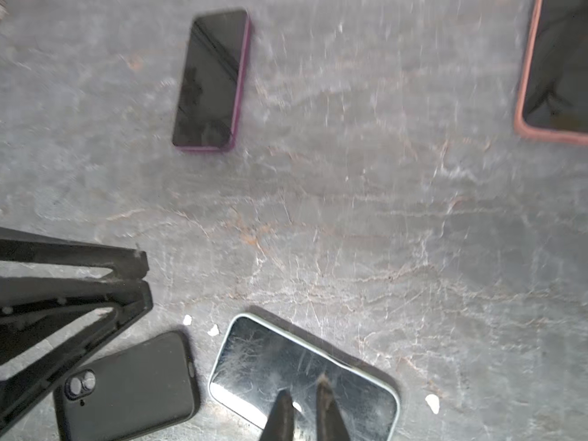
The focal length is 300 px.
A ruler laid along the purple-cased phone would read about 0.150 m.
